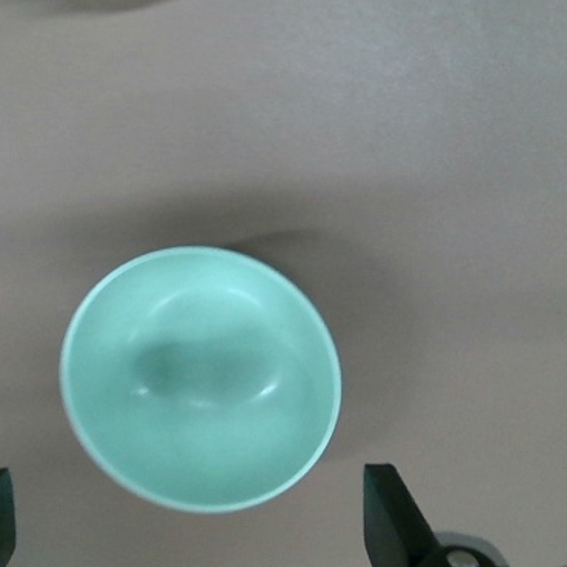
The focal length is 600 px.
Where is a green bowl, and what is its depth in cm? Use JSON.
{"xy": [202, 372], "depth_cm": 32.6}
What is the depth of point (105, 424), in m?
0.317
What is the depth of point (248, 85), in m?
0.295
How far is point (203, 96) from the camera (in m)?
0.299
